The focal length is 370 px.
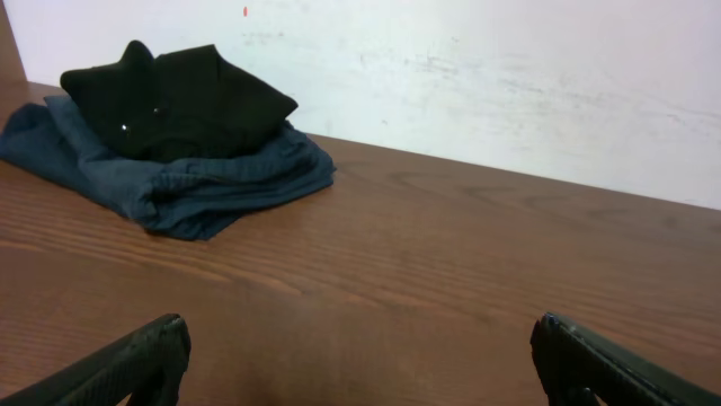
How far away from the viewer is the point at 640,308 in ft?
1.269

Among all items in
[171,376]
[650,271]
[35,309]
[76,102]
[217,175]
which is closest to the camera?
[171,376]

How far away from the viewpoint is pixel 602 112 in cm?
57.1

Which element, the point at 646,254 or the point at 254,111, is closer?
the point at 254,111

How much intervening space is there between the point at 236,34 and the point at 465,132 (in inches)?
15.20

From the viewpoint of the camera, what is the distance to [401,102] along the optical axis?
1.898 feet

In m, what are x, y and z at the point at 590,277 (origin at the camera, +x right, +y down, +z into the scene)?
(0.260, 0.085, 0.414)

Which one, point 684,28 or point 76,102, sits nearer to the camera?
point 76,102

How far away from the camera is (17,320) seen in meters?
0.254

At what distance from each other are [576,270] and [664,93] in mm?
350

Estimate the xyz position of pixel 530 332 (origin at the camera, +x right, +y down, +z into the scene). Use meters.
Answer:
(0.152, 0.117, 0.331)

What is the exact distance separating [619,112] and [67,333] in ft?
2.382

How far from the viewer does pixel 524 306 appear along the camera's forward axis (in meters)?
0.358

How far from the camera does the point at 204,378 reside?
0.244 meters

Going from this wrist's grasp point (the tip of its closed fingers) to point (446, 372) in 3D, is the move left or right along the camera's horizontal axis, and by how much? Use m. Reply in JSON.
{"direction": "right", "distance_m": 0.065}

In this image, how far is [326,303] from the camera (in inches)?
12.46

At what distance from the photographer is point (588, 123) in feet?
1.905

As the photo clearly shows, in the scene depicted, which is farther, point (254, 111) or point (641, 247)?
point (641, 247)

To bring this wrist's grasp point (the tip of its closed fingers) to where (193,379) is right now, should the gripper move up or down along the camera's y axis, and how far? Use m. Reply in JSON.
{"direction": "down", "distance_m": 0.083}

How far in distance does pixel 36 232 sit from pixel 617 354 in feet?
1.392

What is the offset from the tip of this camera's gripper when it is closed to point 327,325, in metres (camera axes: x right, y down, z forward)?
(-0.029, 0.065, 0.204)

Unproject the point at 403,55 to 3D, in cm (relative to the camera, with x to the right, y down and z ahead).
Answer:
(6.0, -22.0, 54.4)

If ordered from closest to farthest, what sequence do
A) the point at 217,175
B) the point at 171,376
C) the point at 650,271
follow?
the point at 171,376
the point at 217,175
the point at 650,271

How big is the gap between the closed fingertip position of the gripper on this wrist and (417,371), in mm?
210

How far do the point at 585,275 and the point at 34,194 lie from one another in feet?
1.954

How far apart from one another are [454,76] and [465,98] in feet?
0.132

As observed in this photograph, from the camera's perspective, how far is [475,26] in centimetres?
52.0
